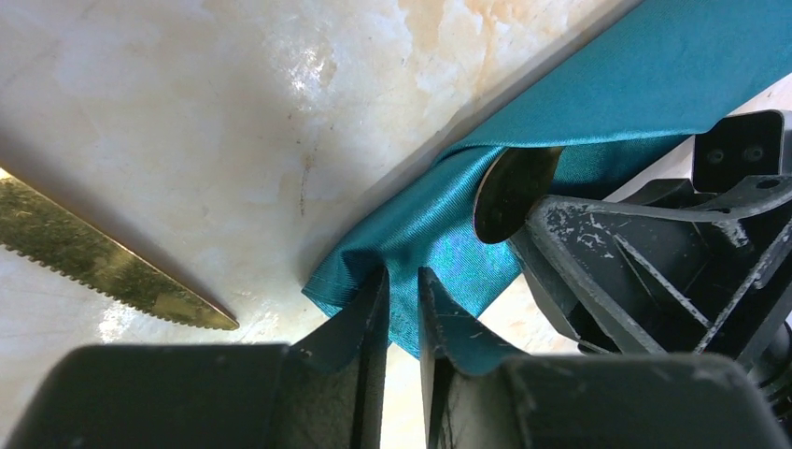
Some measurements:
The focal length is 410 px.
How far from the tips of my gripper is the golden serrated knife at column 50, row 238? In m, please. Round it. 0.10
